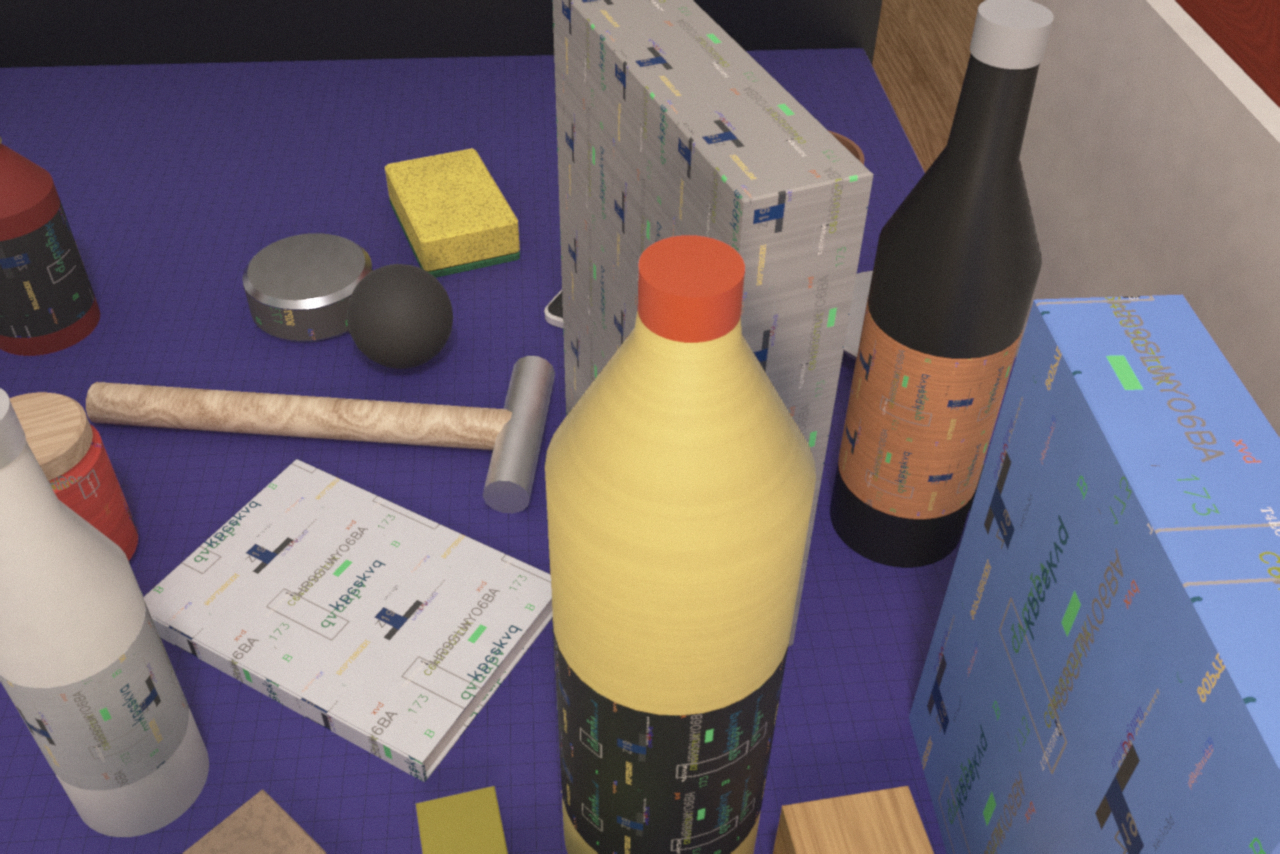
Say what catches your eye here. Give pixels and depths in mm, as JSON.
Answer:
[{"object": "book", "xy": [355, 614], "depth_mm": 615}, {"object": "can", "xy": [304, 286], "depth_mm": 787}]

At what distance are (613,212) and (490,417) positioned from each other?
197 millimetres

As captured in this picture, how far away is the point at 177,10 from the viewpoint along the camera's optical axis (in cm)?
105.5

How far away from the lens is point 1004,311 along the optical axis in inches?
21.58

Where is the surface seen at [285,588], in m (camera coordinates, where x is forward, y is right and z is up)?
(0.626, -0.185, -0.084)

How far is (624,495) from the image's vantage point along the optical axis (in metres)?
0.358

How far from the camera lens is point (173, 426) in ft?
2.381

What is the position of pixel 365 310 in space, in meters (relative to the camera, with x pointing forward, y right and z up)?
(0.739, -0.169, 0.072)

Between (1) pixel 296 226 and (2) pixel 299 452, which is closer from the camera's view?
(2) pixel 299 452

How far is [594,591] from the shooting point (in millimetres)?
381

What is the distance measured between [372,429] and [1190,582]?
498 millimetres

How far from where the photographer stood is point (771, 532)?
1.198 feet

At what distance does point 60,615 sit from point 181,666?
0.172 m

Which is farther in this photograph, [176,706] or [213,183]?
[213,183]

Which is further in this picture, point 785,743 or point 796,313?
point 785,743

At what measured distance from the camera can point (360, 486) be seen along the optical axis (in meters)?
0.704

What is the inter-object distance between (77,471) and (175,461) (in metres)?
0.117

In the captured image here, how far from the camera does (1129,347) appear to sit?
0.399 meters
